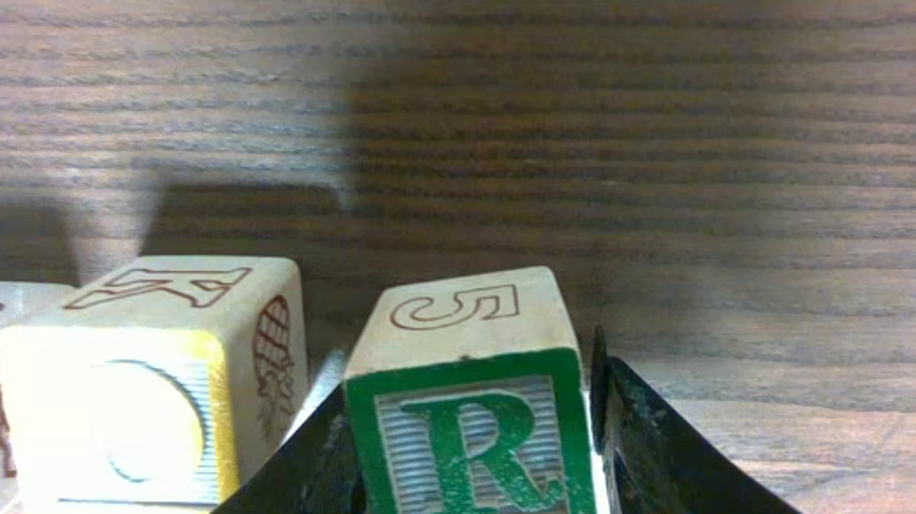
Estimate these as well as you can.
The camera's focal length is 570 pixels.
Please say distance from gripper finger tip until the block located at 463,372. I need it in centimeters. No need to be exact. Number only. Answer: 2
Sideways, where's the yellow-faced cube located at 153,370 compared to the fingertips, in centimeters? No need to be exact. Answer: 4 to the left
